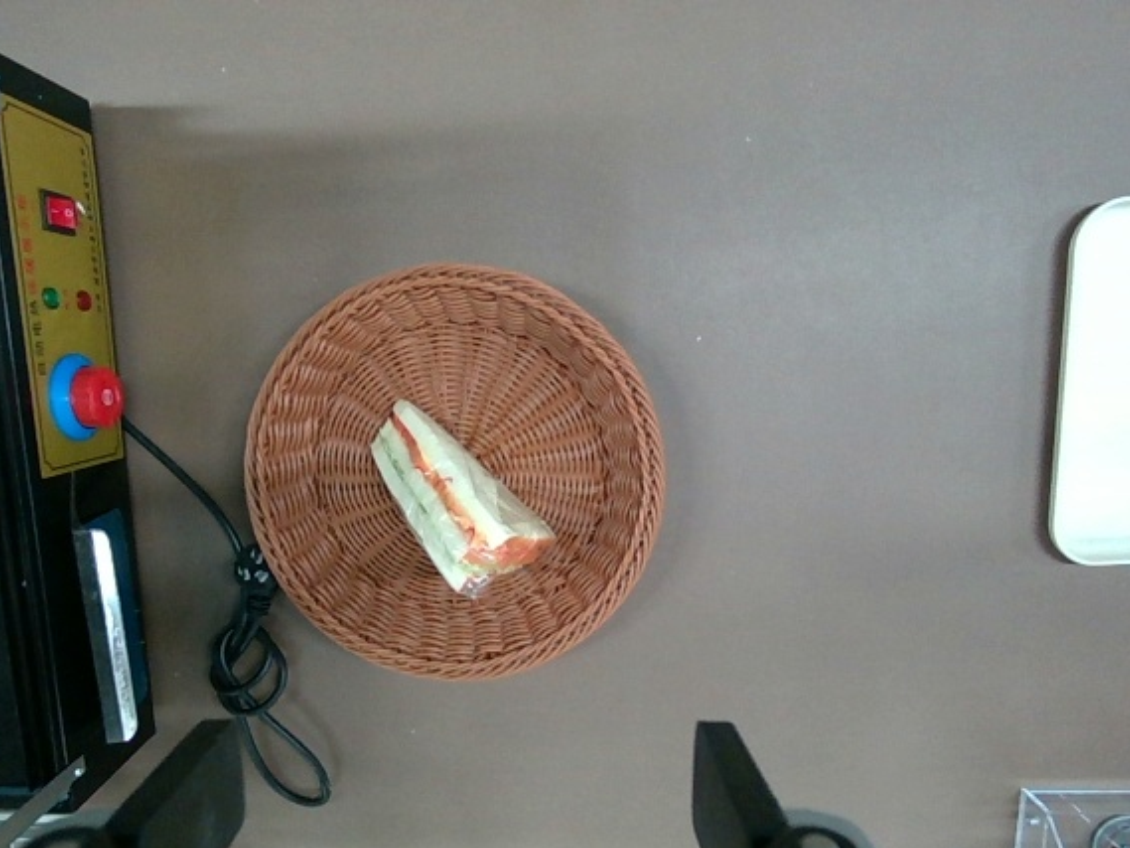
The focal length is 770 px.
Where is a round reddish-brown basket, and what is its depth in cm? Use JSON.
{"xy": [330, 576], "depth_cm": 57.3}
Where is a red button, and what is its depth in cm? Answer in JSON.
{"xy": [80, 398], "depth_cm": 50.2}
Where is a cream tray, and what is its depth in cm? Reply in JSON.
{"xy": [1113, 376], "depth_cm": 55.7}
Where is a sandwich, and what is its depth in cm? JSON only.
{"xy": [459, 501], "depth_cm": 48.7}
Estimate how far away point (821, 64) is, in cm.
52.9
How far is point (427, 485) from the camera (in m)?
0.505
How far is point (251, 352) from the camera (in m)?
0.578
